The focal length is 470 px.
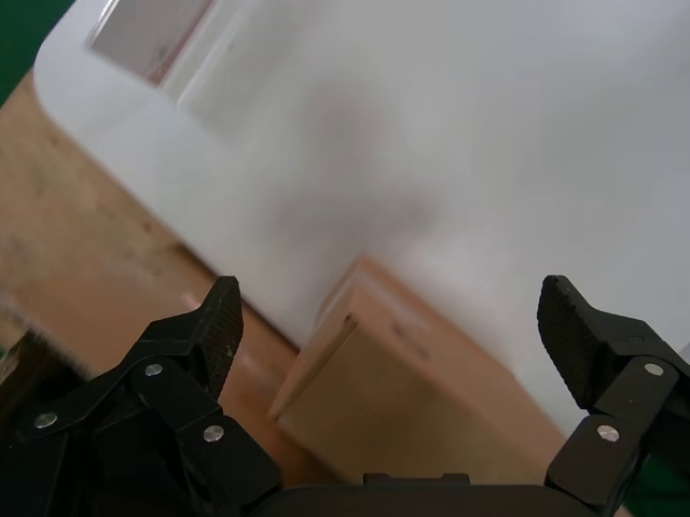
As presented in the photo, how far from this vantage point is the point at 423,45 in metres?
0.362

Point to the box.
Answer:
(400,405)

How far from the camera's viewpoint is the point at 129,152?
0.375m

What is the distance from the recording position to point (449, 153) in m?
0.374

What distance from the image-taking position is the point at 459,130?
37.1cm

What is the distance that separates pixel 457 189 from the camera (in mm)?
378
